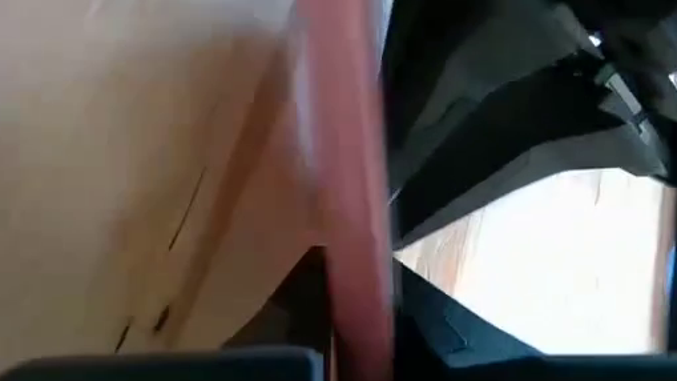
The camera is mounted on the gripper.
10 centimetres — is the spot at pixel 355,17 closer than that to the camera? yes
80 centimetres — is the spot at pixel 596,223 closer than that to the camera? yes
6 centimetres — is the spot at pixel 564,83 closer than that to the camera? no
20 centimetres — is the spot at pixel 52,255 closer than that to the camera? yes
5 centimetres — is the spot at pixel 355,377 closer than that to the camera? no
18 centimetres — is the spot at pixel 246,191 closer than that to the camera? yes
